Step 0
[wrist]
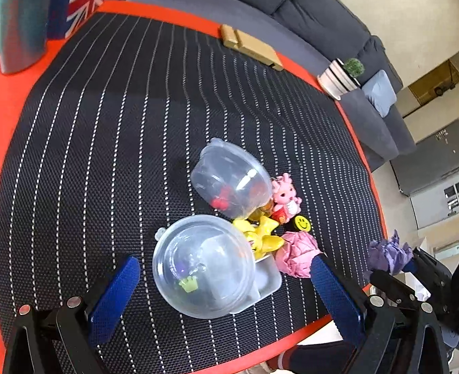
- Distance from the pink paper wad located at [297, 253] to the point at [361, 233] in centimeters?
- ~22.4 cm
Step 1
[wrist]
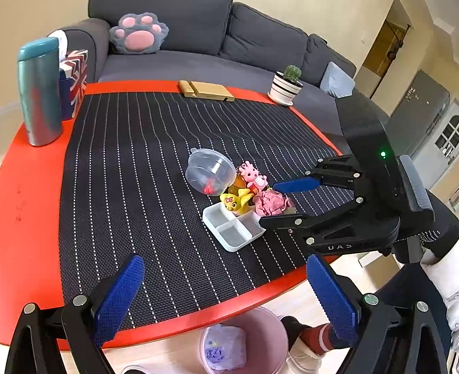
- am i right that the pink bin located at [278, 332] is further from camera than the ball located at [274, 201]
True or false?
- true
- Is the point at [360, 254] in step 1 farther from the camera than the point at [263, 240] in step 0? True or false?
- true
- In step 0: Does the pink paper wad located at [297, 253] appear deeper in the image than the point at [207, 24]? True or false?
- false
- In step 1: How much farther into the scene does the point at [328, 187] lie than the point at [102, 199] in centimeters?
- ~16.8 cm
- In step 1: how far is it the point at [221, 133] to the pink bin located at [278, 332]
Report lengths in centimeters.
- ~47.1 cm
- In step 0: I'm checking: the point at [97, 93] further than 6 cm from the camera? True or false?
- true
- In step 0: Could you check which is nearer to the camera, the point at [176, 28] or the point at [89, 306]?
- the point at [89, 306]
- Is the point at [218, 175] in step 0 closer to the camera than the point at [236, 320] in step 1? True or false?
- true
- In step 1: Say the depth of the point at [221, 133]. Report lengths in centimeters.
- ~36.5 cm
